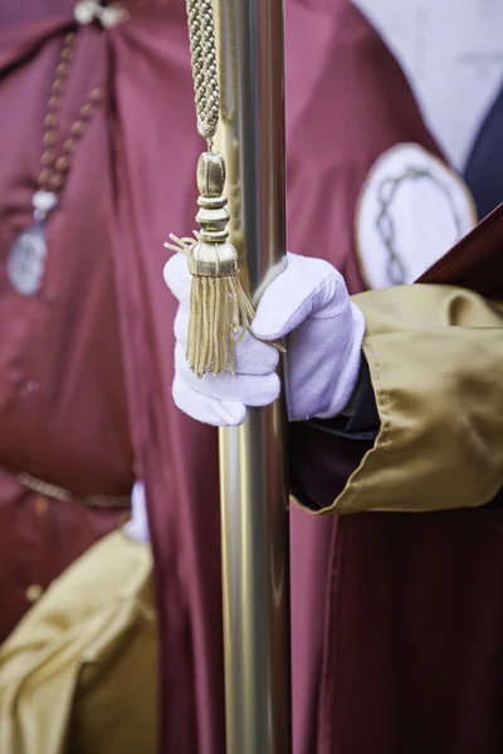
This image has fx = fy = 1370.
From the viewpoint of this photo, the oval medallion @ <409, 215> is 0.98 metres away.
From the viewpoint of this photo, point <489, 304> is 0.87 metres away.
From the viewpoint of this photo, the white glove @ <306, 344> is 0.81 metres away.
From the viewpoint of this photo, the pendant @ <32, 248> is 1.11 metres away.
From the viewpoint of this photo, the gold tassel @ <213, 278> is 0.73 metres away.
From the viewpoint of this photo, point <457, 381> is 0.82 metres away.
